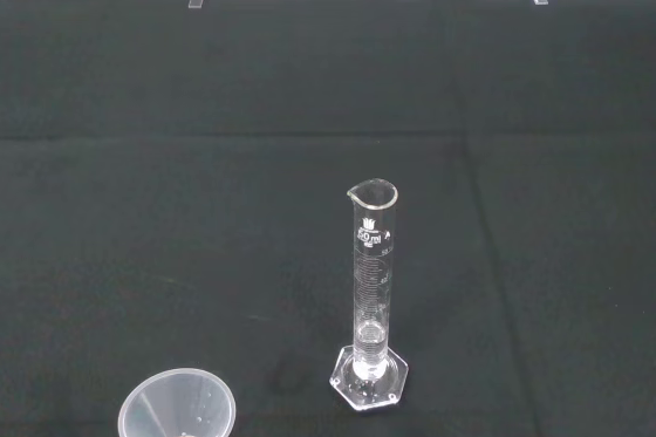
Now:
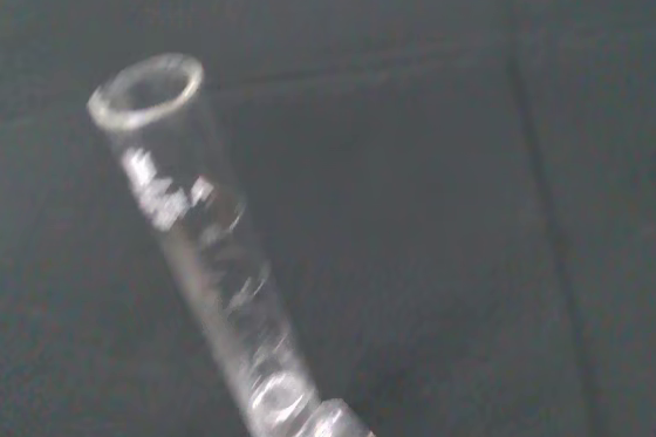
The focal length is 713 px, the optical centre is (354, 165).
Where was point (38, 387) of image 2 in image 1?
[184, 326]
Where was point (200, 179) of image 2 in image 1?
[387, 232]
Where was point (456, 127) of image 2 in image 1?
[430, 184]
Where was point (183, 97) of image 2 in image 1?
[392, 202]
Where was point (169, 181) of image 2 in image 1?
[377, 231]
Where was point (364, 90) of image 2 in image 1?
[367, 150]
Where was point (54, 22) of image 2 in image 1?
[112, 58]
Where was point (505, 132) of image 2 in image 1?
[460, 191]
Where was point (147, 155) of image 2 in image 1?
[373, 219]
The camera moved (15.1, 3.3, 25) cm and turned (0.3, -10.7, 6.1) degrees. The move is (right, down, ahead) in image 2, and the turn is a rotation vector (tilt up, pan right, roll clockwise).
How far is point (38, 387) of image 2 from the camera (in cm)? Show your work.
Match in image 1: (184, 326)
Lens distortion: small
With the camera's turn undone = (184, 326) rotated by (-0.3, 10.7, -6.1) degrees = (338, 336)
Disparity in x = 338 − 38 = 300 px
Pixels from centre = 338 − 354 = -16 px
Depth = (focal length × move right − pixels from centre × move ahead) / disparity = (713 × 15.1 − (-16) × 25) / 300 = (10766.3 − (-400)) / 300 = 11166.3 / 300 = 37.2 cm
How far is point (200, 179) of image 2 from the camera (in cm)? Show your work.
Match in image 1: (387, 232)
Lens distortion: small
With the camera's turn undone = (387, 232) rotated by (-0.3, 10.7, -6.1) degrees = (530, 226)
Disparity in x = 530 − 200 = 330 px
Pixels from centre = 530 − 354 = 176 px
Depth = (focal length × move right − pixels from centre × move ahead) / disparity = (713 × 15.1 − 176 × 25) / 330 = (10766.3 − 4400) / 330 = 6366.3 / 330 = 19.3 cm
